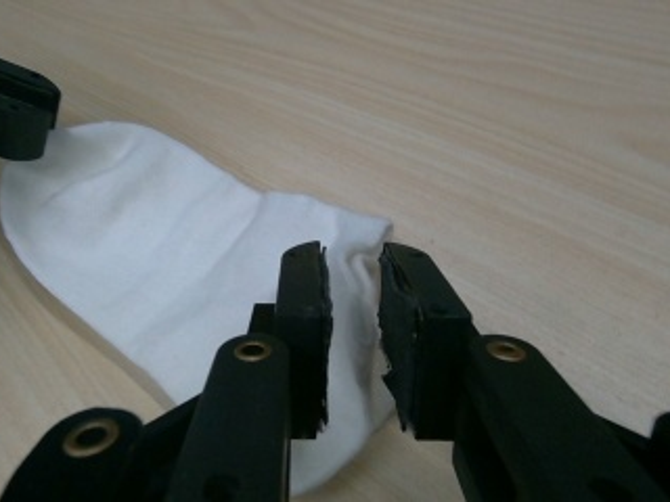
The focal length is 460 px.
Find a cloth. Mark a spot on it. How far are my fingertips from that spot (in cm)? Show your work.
Where the fingertips would meet: pixel (347, 277), depth ~ 11.2 cm
Cloth: pixel (153, 241), depth ~ 17.5 cm
Forward = object depth - fingertip depth = 17.5 - 11.2 = 6.3 cm
Right of the fingertips ~ -6.9 cm
Down from the fingertips ~ -1.0 cm
Straight-line distance = sqrt(forward**2 + right**2 + down**2) = sqrt(6.3**2 + (-6.9)**2 + (-1.0)**2) = 9.4 cm
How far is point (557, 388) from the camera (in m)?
0.061
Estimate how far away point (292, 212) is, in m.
0.162
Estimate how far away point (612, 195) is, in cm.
16.3
